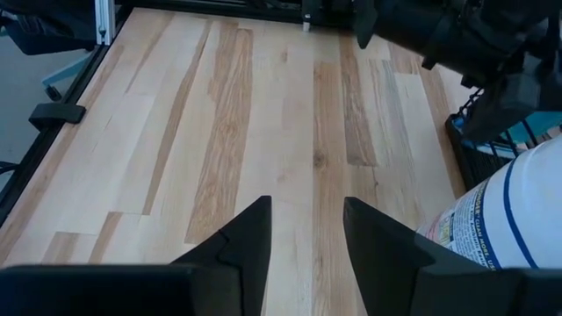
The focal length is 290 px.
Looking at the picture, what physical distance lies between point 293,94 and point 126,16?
326 mm

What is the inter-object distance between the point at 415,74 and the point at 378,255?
18.18 inches

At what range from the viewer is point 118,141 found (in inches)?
13.81

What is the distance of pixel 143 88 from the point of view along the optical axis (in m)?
0.401

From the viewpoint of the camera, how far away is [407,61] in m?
0.478

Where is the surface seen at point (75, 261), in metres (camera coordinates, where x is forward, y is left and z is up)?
(0.275, 0.201, -0.100)

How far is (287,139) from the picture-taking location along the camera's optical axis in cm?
37.4

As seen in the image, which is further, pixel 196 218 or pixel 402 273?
pixel 196 218

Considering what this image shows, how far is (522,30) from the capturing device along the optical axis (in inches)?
8.84

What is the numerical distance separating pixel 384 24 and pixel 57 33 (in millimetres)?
1094

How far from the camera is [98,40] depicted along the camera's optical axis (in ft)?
1.446

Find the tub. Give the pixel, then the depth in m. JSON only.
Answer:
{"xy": [504, 223], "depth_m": 0.140}

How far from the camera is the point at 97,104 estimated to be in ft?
1.243

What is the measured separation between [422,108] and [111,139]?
0.429 m

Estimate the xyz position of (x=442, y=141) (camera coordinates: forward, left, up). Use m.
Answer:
(0.391, -0.221, 0.023)

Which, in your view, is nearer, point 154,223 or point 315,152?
point 154,223

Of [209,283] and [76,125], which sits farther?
[76,125]

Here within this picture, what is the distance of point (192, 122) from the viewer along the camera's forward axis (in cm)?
37.6
